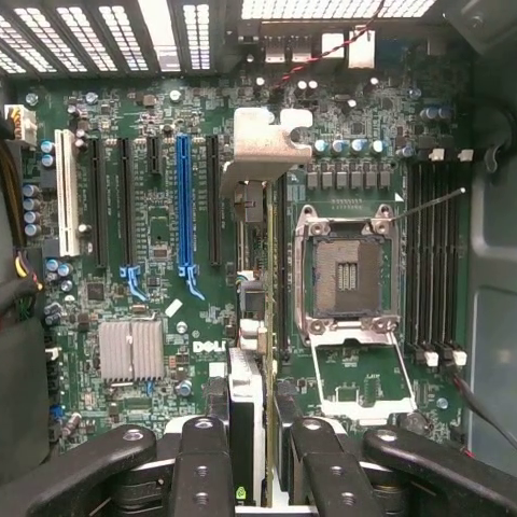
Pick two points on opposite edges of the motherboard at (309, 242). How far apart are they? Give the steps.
Real size: about 30.8 cm
Edge pixels: (42, 248), (466, 240)
Size in pixels = sqrt((466 - 42)^2 + (248 - 240)^2) = 424 px
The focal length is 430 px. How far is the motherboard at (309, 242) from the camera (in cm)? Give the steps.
Depth = focal length * real size / size in pixels = 430 * 30.8 / 424 = 31.2 cm
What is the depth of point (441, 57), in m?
0.298
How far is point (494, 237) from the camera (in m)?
0.289
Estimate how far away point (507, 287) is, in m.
0.273
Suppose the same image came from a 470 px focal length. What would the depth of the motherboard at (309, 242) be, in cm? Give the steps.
Depth = focal length * real size / size in pixels = 470 * 30.8 / 424 = 34.1 cm
